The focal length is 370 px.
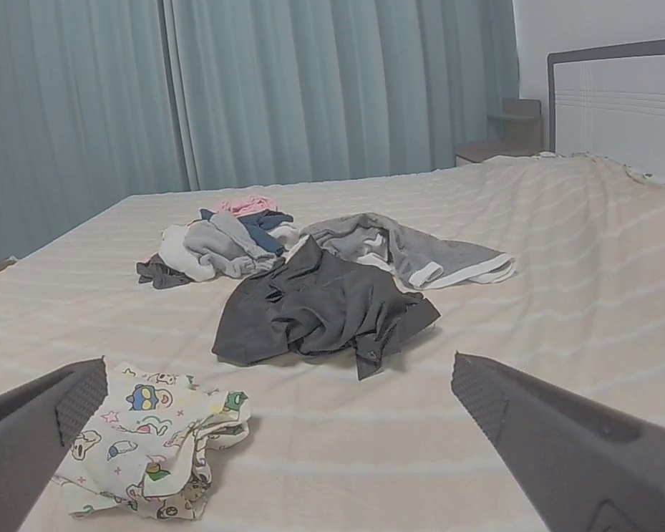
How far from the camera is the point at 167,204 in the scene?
1.40 m

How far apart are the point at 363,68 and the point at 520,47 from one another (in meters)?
0.81

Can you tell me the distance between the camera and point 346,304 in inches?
19.79

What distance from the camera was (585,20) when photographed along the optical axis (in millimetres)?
1064

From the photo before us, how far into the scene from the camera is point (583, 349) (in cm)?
48.3

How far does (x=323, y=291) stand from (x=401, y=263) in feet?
0.70

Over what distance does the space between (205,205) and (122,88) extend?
2.954 feet

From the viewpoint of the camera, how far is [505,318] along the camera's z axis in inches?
22.79

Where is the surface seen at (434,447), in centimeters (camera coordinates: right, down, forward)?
(11.2, 19.8, 39.8)

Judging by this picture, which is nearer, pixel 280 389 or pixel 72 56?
pixel 280 389

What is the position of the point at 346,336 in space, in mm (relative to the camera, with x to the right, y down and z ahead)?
(19, 91, 489)

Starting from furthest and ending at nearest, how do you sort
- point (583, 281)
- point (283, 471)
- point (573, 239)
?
point (573, 239)
point (583, 281)
point (283, 471)

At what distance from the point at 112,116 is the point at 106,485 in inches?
73.63

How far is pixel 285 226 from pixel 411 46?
4.089 feet

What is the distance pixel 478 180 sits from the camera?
124.6 centimetres

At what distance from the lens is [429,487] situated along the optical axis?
354mm

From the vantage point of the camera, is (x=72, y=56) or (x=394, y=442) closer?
(x=394, y=442)

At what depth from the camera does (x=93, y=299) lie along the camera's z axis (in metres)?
0.71

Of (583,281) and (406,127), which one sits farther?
(406,127)

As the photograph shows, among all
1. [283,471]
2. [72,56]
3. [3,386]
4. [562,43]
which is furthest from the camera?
[72,56]

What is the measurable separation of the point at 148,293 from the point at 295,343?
39.3 centimetres

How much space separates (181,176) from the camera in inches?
69.47

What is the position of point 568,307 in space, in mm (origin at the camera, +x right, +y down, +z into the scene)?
(377, 79, 567)
